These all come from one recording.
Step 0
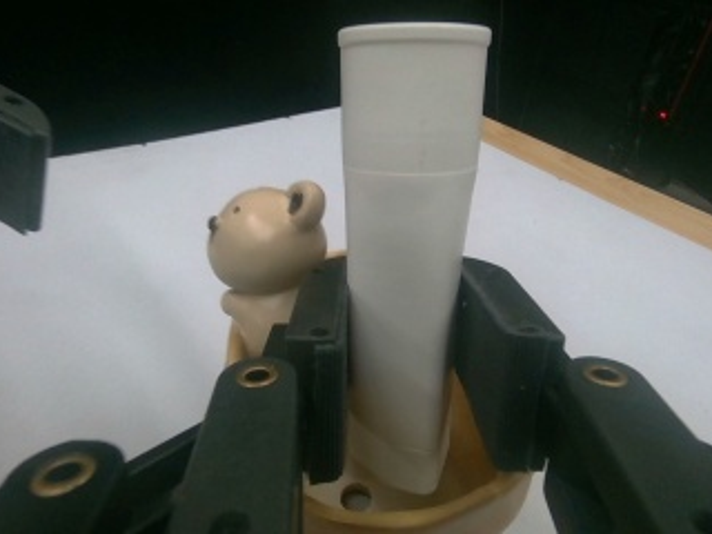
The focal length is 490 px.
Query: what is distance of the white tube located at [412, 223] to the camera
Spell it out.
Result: Seventy-four millimetres.
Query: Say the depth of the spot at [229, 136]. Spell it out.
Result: Three hundred eighty-five millimetres.
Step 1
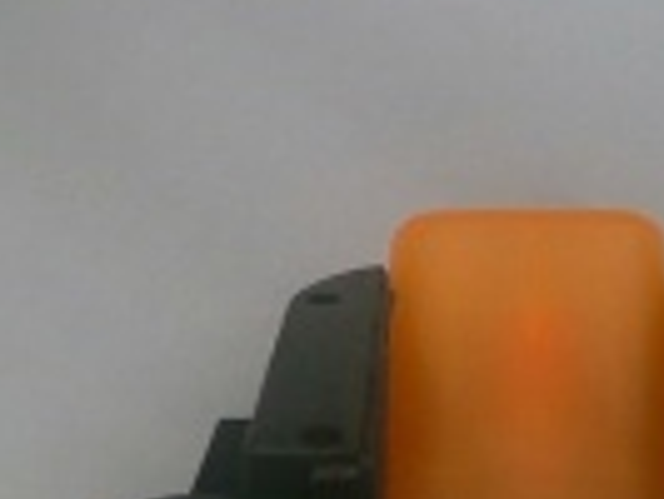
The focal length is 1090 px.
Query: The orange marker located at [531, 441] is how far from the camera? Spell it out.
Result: Seventy-eight millimetres.
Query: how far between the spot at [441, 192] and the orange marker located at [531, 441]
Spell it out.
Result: Forty-nine millimetres.
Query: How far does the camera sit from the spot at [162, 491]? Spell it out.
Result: One hundred ten millimetres.
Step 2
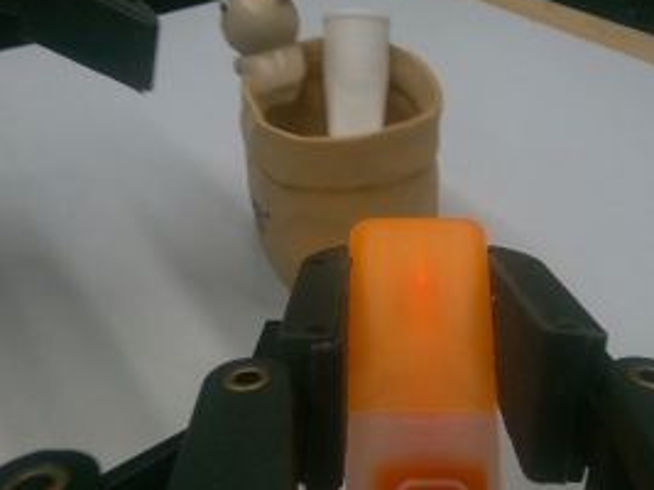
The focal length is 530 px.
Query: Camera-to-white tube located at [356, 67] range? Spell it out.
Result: One hundred eighty-seven millimetres.
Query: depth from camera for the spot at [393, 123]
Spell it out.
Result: Two hundred sixteen millimetres.
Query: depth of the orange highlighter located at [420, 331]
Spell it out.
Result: Eighty millimetres.
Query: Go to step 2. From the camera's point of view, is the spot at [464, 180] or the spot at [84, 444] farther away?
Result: The spot at [464, 180].
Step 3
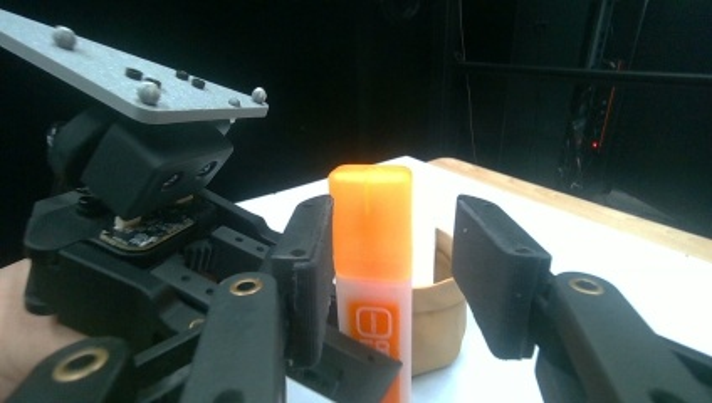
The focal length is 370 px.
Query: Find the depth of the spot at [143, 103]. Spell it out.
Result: One hundred five millimetres.
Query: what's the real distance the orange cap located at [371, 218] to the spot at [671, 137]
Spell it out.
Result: Two thousand nineteen millimetres.
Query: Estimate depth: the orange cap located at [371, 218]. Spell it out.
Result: One hundred twelve millimetres.
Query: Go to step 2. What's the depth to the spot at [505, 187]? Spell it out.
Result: Two hundred sixty-four millimetres.
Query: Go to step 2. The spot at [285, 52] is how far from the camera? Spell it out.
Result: One hundred eighty-eight millimetres.
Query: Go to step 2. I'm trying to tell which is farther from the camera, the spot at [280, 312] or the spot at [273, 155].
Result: The spot at [280, 312].
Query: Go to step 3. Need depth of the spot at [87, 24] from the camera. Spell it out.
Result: Seven hundred forty-one millimetres.
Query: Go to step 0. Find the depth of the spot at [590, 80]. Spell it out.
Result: One thousand two hundred ninety millimetres.
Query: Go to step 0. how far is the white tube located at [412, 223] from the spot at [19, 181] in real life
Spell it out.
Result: Seventy-eight millimetres.
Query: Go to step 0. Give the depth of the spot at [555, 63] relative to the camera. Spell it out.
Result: One thousand two hundred seventy-nine millimetres.
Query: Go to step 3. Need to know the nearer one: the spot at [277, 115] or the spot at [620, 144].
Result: The spot at [277, 115].
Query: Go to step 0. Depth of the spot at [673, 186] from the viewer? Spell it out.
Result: One thousand eight hundred forty-five millimetres.
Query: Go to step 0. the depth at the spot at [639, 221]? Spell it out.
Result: Three hundred twenty-two millimetres.
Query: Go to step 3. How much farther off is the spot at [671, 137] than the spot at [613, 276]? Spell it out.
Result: One thousand two hundred fifty-five millimetres.
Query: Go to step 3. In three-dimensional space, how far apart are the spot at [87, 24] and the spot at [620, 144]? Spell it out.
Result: Two thousand one hundred seventy-four millimetres.
